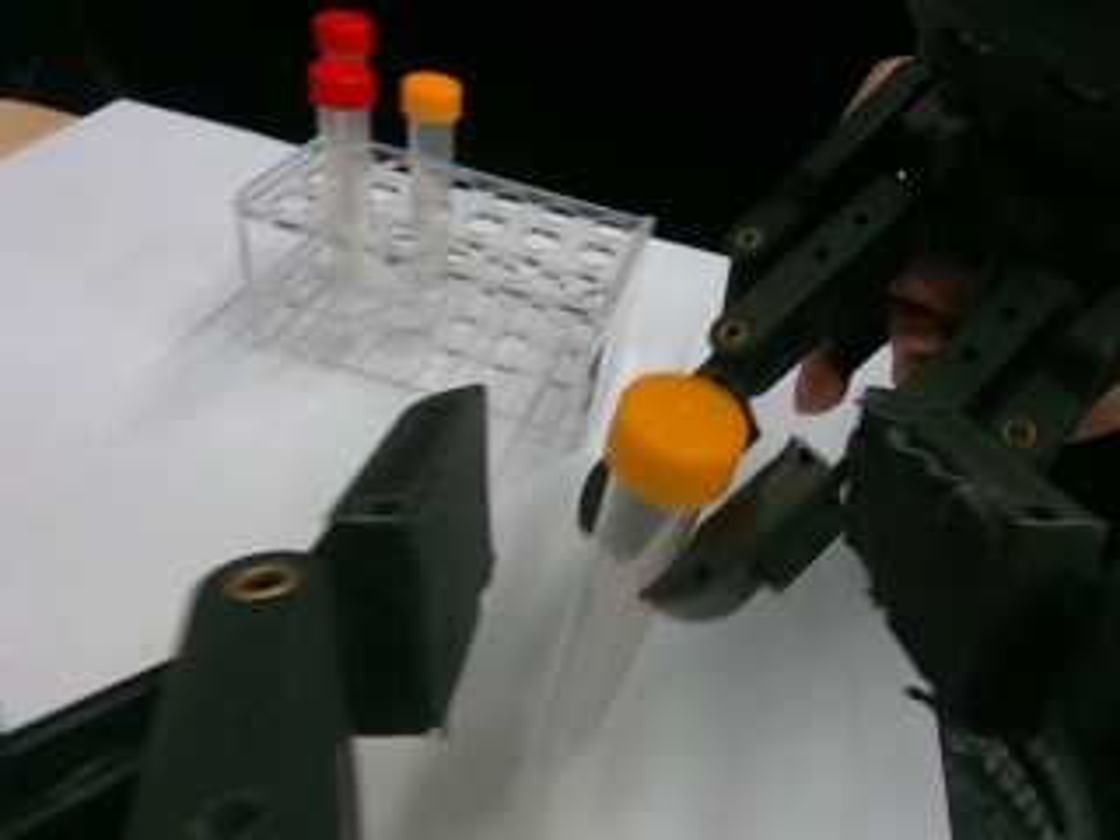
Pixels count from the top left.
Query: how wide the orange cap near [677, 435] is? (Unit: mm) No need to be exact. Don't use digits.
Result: Twenty millimetres.
